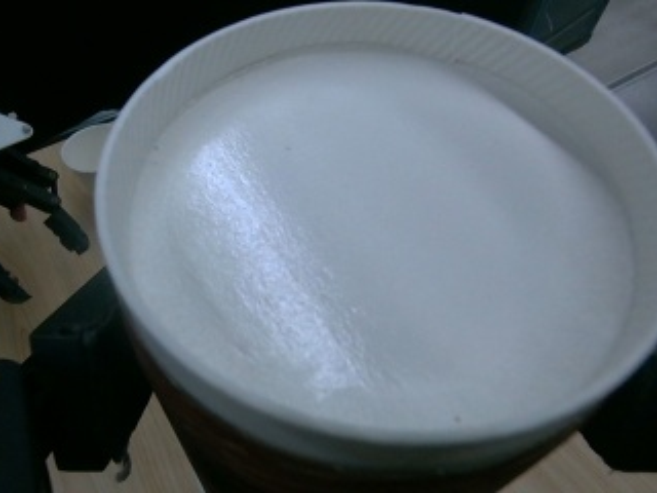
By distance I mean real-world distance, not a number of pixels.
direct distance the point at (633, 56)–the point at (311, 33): 2.353 m
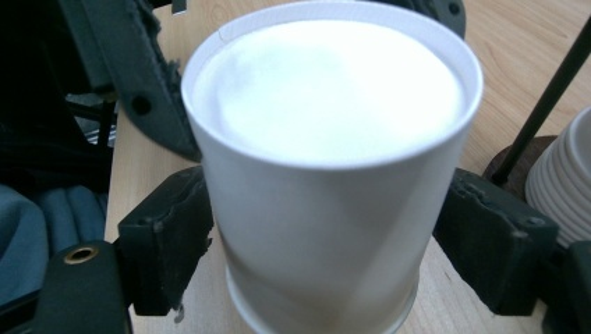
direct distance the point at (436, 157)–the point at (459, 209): 0.035 m
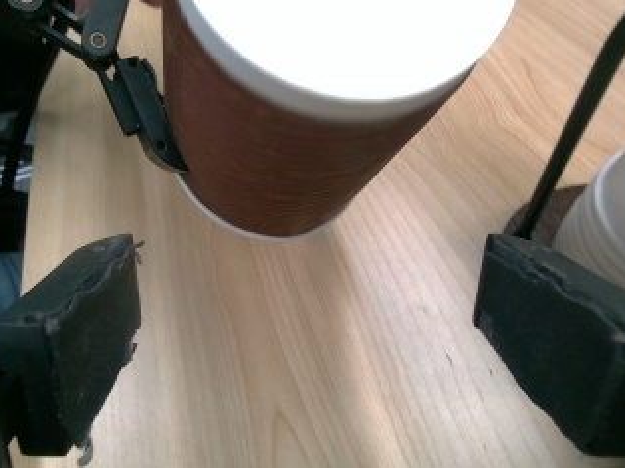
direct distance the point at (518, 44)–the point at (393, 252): 0.196 m
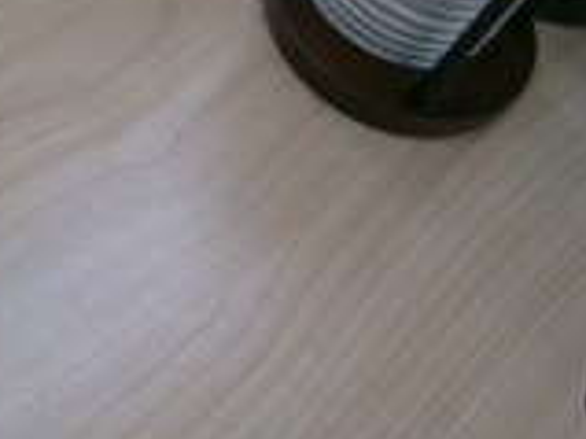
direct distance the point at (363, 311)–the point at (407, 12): 0.099 m
